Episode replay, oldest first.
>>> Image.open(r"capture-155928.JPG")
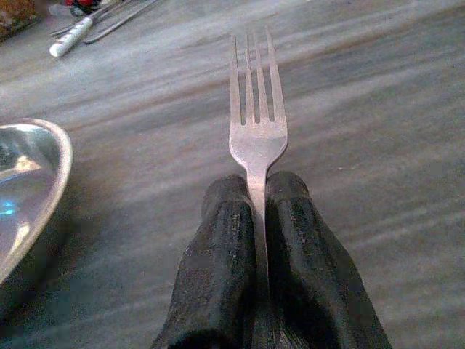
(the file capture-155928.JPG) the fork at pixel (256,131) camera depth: 0.122 m
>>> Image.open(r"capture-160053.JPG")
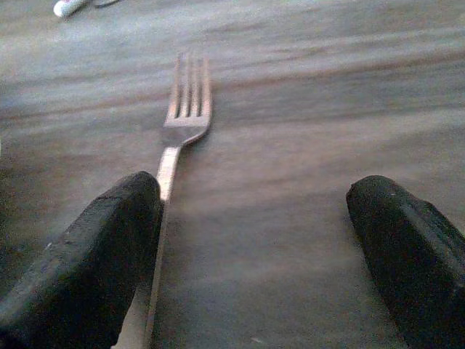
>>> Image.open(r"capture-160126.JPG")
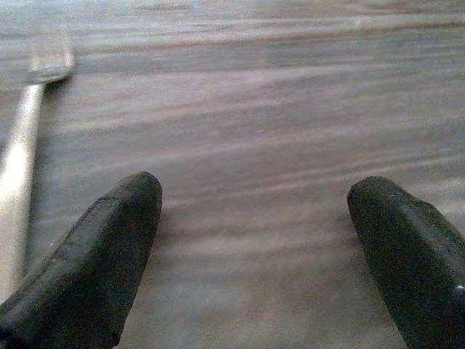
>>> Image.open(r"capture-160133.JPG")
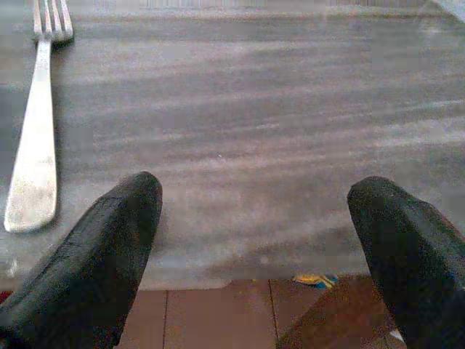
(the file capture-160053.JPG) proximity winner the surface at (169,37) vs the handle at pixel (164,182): the handle at pixel (164,182)
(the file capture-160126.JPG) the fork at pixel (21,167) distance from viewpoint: 0.112 m
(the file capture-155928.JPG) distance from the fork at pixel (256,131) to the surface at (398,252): 0.067 m
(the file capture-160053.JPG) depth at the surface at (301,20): 0.188 m
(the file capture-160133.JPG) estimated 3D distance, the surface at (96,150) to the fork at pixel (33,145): 0.023 m
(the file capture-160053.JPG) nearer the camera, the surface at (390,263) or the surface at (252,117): the surface at (390,263)
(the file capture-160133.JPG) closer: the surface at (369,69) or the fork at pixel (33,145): the fork at pixel (33,145)
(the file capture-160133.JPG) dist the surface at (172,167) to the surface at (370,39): 0.183 m
